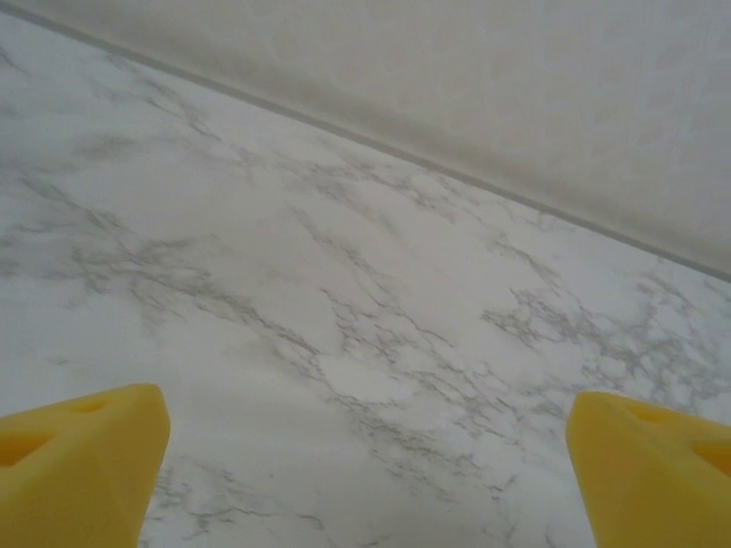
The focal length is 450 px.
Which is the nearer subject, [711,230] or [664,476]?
[664,476]

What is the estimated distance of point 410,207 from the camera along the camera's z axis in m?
0.45

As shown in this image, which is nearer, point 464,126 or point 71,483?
point 71,483

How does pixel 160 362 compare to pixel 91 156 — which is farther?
pixel 91 156

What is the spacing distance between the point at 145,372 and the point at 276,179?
0.649 feet

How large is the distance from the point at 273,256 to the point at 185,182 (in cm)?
9.4

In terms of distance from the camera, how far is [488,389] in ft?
1.23

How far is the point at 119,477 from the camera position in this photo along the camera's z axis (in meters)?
0.08

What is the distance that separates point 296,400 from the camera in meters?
0.31

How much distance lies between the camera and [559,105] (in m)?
0.45

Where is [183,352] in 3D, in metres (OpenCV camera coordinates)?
(-0.119, 0.053, 0.294)

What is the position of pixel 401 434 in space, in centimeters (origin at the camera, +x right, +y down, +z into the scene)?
(2.7, 11.9, 32.6)

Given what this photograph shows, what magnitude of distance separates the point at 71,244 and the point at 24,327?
6.2 centimetres

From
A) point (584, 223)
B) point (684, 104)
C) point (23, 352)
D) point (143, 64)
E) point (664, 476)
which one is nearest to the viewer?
point (664, 476)

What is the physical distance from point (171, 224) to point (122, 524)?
0.945 ft

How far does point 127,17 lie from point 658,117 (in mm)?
523

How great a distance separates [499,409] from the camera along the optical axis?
0.37 m

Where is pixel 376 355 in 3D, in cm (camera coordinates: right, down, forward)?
(1.0, 6.5, 35.0)

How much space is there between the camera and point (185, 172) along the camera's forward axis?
364mm

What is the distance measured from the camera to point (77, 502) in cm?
6.8

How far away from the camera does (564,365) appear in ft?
1.39

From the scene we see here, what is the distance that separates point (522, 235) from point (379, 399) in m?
0.27

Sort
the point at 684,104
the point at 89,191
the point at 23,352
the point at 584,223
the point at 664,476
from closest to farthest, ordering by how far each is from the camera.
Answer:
the point at 664,476 < the point at 23,352 < the point at 89,191 < the point at 684,104 < the point at 584,223
